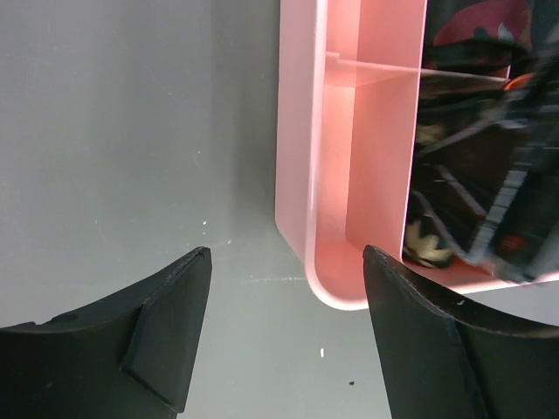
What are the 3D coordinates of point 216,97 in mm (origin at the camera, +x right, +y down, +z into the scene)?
(-41, -69, 207)

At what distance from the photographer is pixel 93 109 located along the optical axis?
0.19 metres

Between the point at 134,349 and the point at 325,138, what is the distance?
18.8 cm

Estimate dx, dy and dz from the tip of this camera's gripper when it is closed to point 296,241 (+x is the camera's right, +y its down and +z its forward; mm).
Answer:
(5, -4, 14)

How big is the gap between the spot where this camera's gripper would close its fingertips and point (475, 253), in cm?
8.6

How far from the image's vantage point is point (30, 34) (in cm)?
17.3

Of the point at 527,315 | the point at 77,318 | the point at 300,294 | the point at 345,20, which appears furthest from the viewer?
the point at 527,315

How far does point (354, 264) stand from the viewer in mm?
210

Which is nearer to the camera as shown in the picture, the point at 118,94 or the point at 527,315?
the point at 118,94

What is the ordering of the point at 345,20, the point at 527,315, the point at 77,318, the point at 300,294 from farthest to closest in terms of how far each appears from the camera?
1. the point at 527,315
2. the point at 300,294
3. the point at 345,20
4. the point at 77,318

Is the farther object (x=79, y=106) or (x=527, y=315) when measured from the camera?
(x=527, y=315)

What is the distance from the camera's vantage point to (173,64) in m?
0.20

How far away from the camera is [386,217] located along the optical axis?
0.661 feet

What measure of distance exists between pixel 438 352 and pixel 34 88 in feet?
0.71

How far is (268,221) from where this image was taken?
9.24 inches

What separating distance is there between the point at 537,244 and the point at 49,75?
24.2cm

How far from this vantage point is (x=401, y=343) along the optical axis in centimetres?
9.9

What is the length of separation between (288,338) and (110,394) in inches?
8.08

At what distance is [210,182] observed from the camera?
21.7cm

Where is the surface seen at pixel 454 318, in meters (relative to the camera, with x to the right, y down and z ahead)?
(0.037, 0.023, 0.073)

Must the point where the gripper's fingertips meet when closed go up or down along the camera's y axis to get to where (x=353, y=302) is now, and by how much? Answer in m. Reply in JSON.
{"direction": "down", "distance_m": 0.026}

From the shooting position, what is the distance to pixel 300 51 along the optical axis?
154 mm

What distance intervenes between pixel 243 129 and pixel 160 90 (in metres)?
0.05

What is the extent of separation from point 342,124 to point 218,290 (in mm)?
143

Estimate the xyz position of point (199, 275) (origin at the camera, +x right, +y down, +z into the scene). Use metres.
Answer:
(-0.032, 0.025, 0.130)

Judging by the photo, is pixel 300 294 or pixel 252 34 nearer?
pixel 252 34

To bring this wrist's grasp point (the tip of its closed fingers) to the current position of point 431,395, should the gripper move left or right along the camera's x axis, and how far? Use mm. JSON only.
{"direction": "right", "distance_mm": 34}
